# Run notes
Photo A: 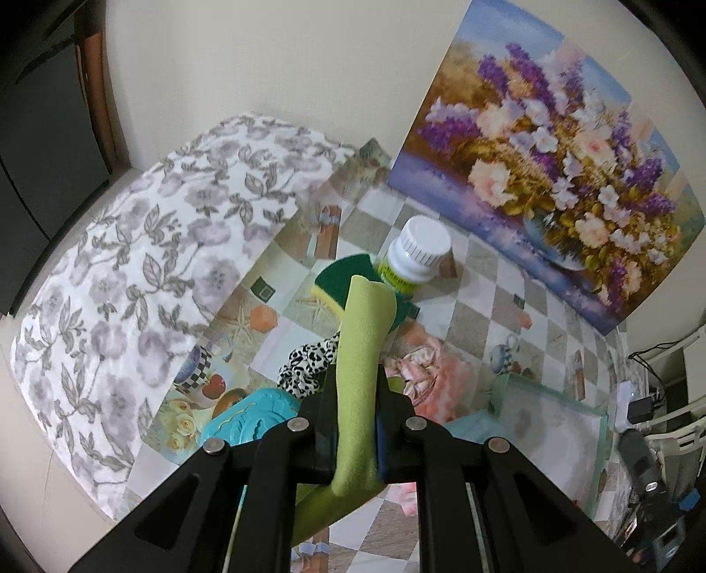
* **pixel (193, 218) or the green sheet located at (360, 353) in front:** The green sheet located at (360, 353)
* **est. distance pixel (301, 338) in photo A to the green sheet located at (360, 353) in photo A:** 0.193 m
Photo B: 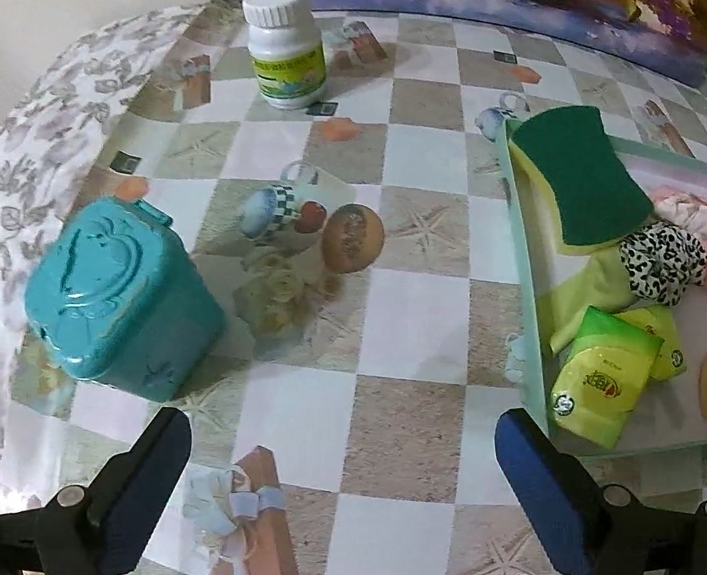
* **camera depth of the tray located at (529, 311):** 0.216 m
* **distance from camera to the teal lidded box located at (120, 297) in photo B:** 0.154 m
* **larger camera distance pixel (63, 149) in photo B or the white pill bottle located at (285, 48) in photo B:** Pixel (63, 149) in photo B
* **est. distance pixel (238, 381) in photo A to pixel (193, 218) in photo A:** 0.241 m
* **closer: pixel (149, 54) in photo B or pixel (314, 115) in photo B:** Pixel (314, 115) in photo B
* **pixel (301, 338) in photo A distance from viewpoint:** 0.289 m
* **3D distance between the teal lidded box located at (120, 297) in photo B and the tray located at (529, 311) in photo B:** 0.212 m
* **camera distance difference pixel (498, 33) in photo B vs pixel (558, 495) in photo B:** 0.310 m
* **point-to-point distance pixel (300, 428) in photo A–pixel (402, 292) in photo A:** 0.243 m
